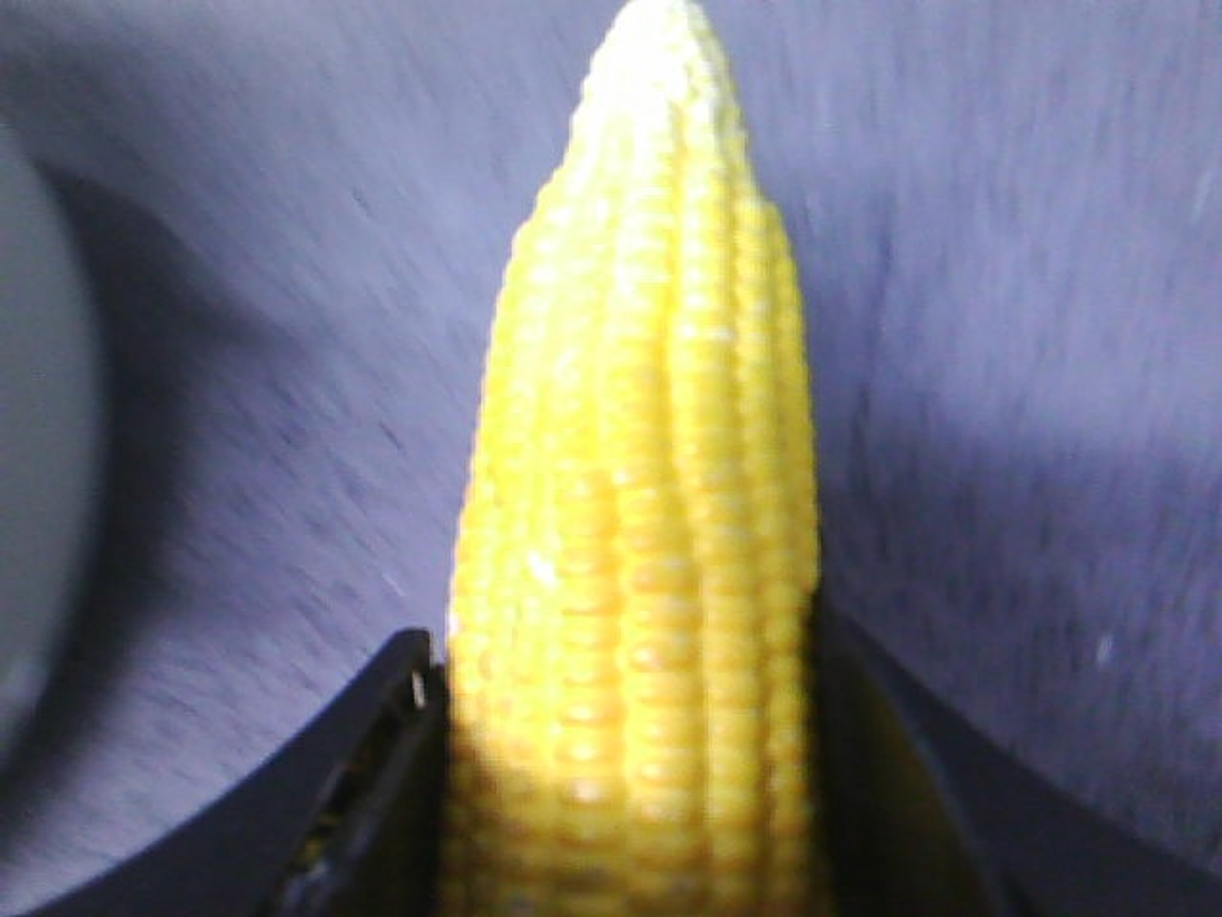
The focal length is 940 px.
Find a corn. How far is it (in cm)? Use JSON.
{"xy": [638, 562], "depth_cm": 10.2}
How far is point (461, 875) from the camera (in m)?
0.10
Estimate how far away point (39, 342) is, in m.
0.19
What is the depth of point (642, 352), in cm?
11.1
